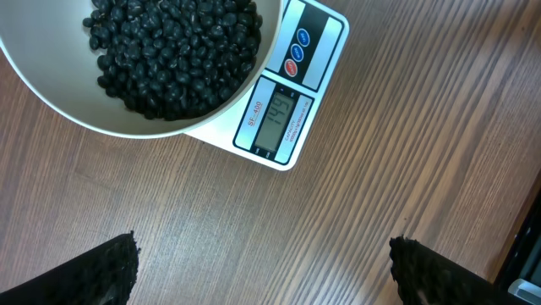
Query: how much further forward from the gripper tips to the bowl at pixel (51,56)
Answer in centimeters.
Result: 12.1cm.
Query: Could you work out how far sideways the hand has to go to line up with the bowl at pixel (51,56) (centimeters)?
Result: Left: 14.6cm.
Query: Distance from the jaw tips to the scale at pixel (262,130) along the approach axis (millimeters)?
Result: 165mm.
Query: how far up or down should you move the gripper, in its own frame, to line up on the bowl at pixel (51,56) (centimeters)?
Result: Up: 5.1cm.
